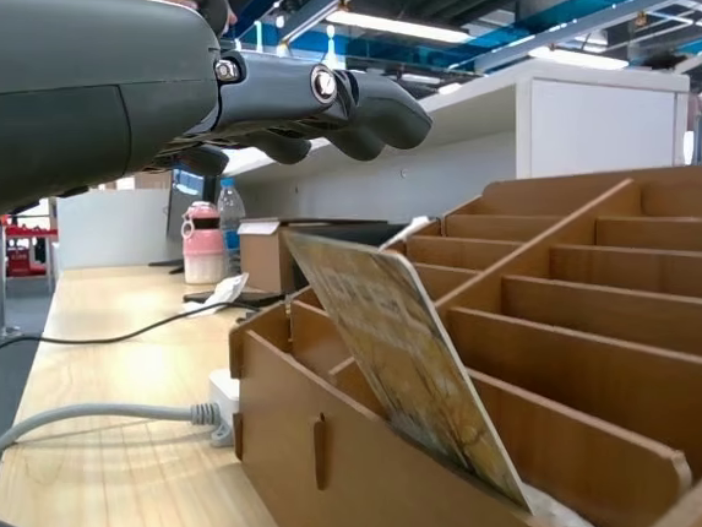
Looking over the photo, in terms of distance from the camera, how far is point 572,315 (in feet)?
0.570

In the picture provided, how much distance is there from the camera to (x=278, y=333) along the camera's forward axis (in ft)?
0.870

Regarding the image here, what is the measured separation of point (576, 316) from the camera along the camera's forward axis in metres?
0.173

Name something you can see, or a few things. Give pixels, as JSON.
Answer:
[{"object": "rack", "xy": [603, 347]}, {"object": "printed card", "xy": [408, 347]}]

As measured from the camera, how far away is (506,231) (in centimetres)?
26.8
